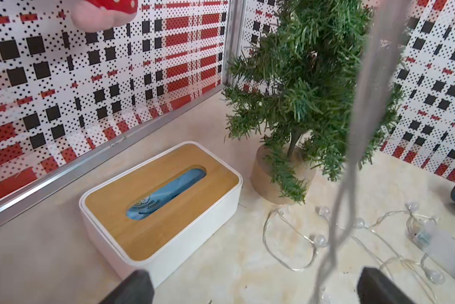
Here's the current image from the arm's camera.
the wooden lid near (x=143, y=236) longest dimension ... 165mm.
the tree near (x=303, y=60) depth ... 328mm.
